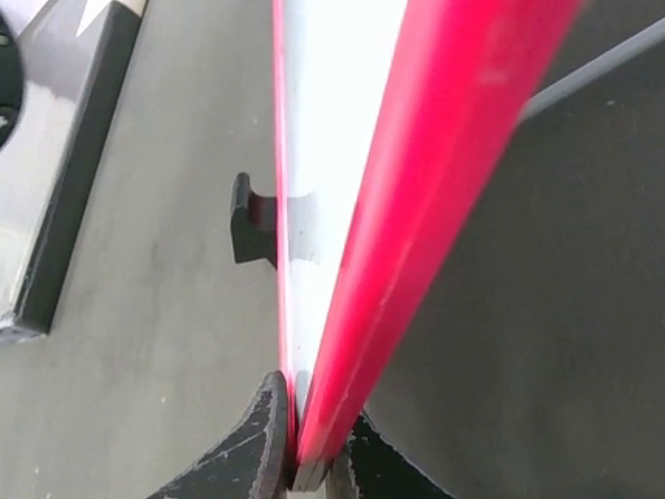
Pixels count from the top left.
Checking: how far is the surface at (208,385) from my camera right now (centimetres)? Approx. 21.5 centimetres
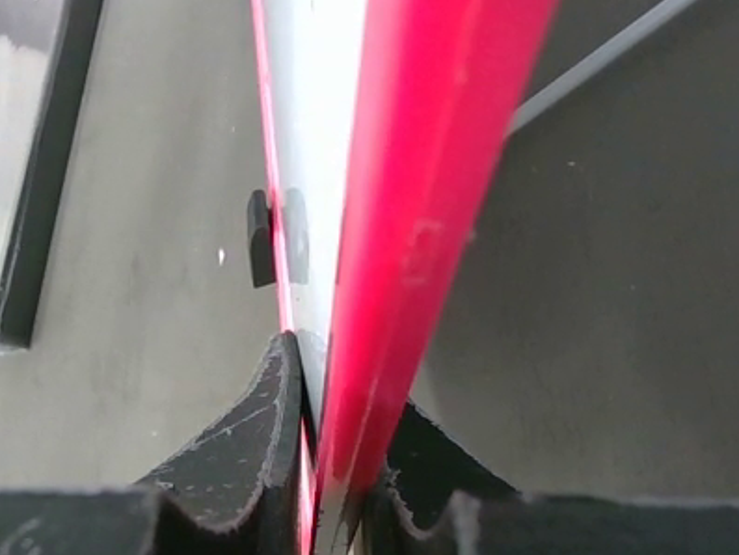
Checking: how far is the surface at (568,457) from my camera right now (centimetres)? Approx. 15.9 centimetres
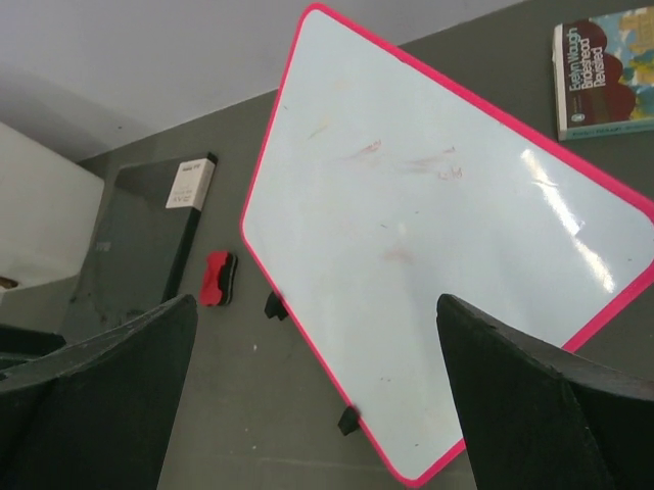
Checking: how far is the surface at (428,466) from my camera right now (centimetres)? Approx. 30.3 centimetres
